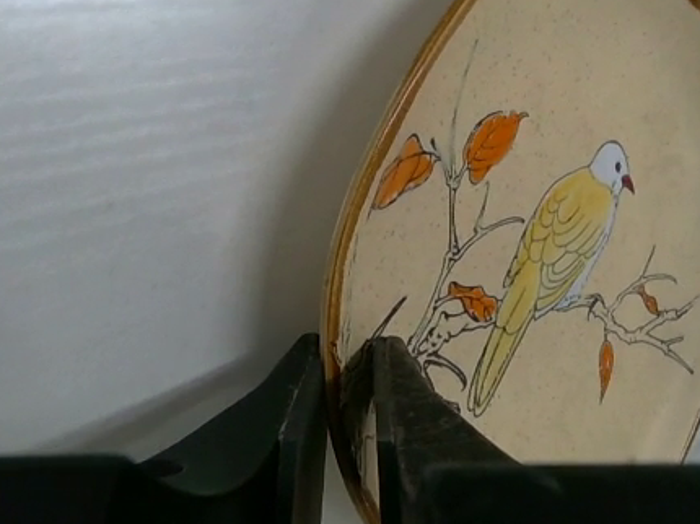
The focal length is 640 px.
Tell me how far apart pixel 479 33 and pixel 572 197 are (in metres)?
0.06

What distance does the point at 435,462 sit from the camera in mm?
74

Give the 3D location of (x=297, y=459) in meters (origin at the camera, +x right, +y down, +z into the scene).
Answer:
(-0.007, 0.027, 0.087)

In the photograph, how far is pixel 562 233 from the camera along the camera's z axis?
0.19 metres

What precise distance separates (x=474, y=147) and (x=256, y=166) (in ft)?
0.19

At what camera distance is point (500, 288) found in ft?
0.59

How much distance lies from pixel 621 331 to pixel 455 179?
103 millimetres

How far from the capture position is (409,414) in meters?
0.09

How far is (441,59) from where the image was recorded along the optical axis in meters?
0.15

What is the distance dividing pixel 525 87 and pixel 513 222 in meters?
0.04

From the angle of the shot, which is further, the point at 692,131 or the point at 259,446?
the point at 692,131

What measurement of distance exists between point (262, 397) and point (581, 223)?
135 mm

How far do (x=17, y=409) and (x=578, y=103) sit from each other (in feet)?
0.54

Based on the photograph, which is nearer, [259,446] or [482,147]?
[259,446]

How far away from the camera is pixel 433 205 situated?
15.8 cm

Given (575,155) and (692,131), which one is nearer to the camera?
(575,155)

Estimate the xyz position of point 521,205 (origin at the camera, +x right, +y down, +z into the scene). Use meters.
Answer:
(0.049, -0.016, 0.180)

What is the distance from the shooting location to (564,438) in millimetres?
208

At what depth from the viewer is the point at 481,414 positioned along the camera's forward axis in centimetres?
18.1

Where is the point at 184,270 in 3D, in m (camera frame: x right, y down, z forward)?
(-0.033, 0.002, 0.130)

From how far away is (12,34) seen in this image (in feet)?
0.35

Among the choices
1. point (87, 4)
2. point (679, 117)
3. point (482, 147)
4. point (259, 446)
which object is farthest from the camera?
point (679, 117)

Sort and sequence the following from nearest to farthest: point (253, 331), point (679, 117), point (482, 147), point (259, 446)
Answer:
point (259, 446) < point (253, 331) < point (482, 147) < point (679, 117)
